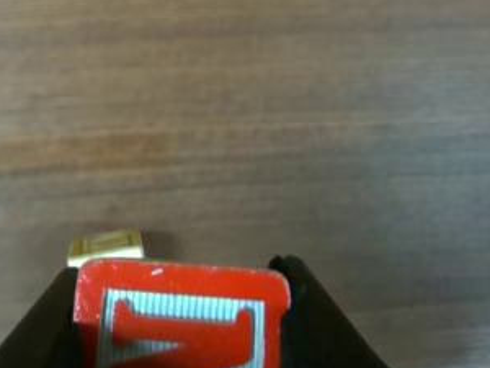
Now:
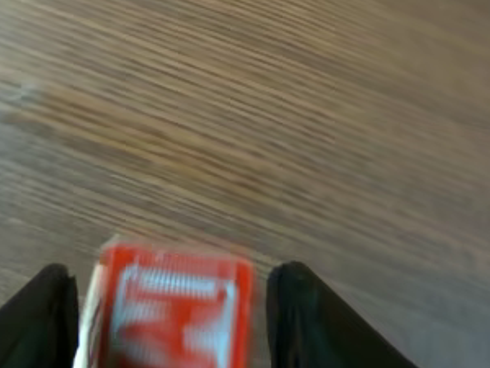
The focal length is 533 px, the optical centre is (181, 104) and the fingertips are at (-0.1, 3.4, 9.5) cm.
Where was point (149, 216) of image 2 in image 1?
[92, 199]
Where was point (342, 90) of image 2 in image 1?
[196, 47]
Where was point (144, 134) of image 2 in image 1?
[64, 145]
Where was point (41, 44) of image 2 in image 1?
out of view
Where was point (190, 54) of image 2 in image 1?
[72, 71]
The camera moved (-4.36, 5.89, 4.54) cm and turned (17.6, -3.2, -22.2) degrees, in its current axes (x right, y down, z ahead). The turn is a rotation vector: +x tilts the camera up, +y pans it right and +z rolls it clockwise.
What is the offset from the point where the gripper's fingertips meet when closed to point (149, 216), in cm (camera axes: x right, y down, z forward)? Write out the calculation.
Match in image 1: (92, 199)
Lens distortion: small
Without the rotation = (92, 199) rotated by (-17.6, 3.2, 22.2) degrees = (50, 337)
Disparity in y = 337 − 216 = 121 px
Pixels from centre = 337 − 104 = 233 px
Depth = (focal length × move down − pixels from centre × move ahead) ÷ disparity = (533 × 5.89 − 233 × 4.54) ÷ 121 = (3139.37 − 1057.82) ÷ 121 = 2081.55 ÷ 121 = 17.2 cm
Right of the camera = (x − centre x) × depth ÷ focal length = (149 − 181) × 17.2 ÷ 533 = -1.0 cm
Down from the camera = (y − centre y) × depth ÷ focal length = (216 − 104) × 17.2 ÷ 533 = 3.6 cm
From the fingertips = (right, down, depth) − fingertips = (-1.0, 3.6, 17.2) − (-0.1, 3.4, 9.5) = (-0.9, 0.2, 7.7) cm
Between the fingers? no
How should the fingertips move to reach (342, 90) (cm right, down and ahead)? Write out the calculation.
Match in image 1: (196, 47)
Lens distortion: small
Without the rotation = (196, 47) rotated by (-17.6, 3.2, 22.2) degrees = (215, 224)
Disparity in y = 224 − 90 = 134 px
Pixels from centre = 224 − 104 = 120 px
Depth = (focal length × move down − pixels from centre × move ahead) ÷ disparity = (533 × 5.89 − 120 × 4.54) ÷ 134 = (3139.37 − 544.8) ÷ 134 = 2594.57 ÷ 134 = 19.4 cm
Right of the camera = (x − centre x) × depth ÷ focal length = (342 − 181) × 19.4 ÷ 533 = 5.9 cm
Down from the camera = (y − centre y) × depth ÷ focal length = (90 − 104) × 19.4 ÷ 533 = -0.5 cm
From the fingertips = (right, down, depth) − fingertips = (5.9, -0.5, 19.4) − (-0.1, 3.4, 9.5) = (6.0, -3.9, 9.9) cm
Between the fingers? no
